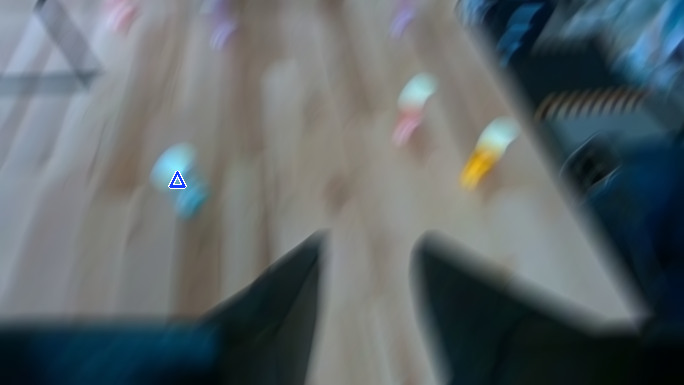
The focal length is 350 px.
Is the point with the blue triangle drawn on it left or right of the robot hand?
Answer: Pretty sure it's left.
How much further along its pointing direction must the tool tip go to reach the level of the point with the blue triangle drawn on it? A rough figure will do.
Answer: The point with the blue triangle drawn on it is 18 centimetres ahead.
